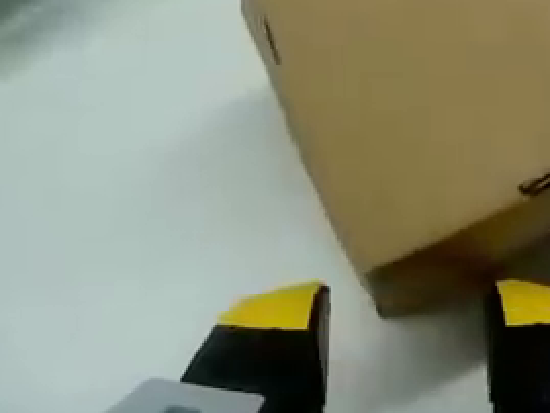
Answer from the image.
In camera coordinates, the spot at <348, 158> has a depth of 10 centimetres.
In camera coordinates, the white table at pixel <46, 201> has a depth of 24 centimetres.
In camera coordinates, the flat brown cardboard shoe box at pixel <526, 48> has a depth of 10 centimetres.
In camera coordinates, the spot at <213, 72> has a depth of 26 centimetres.
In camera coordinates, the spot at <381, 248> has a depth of 9 centimetres.
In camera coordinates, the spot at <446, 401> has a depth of 15 centimetres.
